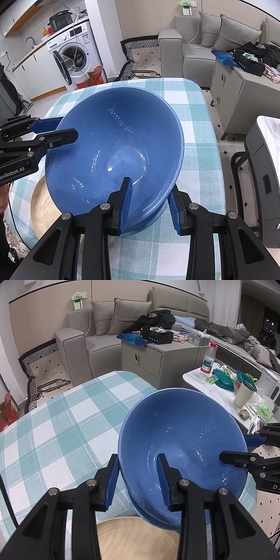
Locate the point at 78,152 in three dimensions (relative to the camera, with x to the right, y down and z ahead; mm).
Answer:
(-91, 17, 179)

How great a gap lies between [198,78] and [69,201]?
1.238m

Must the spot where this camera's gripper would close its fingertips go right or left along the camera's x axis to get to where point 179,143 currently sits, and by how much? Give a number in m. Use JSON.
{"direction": "right", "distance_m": 0.025}

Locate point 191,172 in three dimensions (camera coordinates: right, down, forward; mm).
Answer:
(109, 68, 258)

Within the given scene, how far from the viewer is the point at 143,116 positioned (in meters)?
0.166

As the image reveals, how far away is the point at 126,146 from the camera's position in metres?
0.192

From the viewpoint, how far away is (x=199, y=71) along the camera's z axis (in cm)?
94.3

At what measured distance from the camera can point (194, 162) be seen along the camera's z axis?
0.270 m

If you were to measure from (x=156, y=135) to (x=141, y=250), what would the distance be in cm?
21.1

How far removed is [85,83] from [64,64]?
0.294 metres

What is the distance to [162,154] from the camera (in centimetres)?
14.4

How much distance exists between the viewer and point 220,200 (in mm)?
209

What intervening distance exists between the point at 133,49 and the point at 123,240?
1953mm

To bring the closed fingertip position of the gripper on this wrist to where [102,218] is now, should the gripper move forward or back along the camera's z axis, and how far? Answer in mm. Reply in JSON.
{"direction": "back", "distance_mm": 62}

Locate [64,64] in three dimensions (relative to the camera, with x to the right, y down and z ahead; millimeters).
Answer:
(-702, -708, 928)

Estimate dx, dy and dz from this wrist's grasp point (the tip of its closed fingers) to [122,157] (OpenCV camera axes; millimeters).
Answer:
(-35, -20, 64)

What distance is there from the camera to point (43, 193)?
0.258 m

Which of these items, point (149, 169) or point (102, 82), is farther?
point (102, 82)

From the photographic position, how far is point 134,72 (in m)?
1.528

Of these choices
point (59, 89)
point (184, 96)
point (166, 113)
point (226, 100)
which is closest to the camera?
point (166, 113)

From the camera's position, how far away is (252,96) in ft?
1.400

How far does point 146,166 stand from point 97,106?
0.354 ft

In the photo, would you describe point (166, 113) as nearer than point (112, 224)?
No

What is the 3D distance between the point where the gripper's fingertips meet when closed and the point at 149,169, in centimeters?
3.8

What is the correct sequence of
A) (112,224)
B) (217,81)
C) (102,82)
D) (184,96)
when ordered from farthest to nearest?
(102,82) → (217,81) → (184,96) → (112,224)

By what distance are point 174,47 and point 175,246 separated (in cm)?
114.3

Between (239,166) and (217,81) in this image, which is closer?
(239,166)
